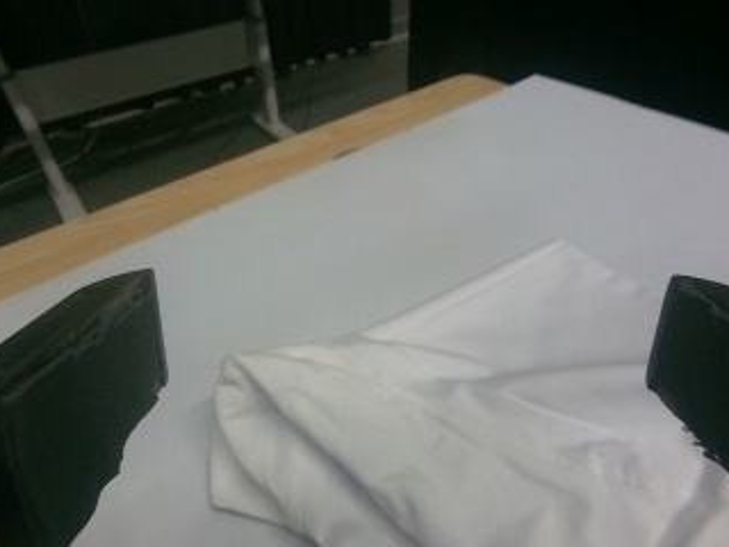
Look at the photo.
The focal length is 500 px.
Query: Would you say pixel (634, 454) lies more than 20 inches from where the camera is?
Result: no
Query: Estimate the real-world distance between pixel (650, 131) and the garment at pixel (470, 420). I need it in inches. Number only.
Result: 14.1
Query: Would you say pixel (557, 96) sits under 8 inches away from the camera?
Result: no
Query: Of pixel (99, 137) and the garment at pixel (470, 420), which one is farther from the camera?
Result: pixel (99, 137)
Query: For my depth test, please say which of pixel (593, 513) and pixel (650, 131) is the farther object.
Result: pixel (650, 131)
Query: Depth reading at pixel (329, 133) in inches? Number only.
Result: 20.0
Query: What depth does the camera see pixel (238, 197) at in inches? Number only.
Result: 16.6
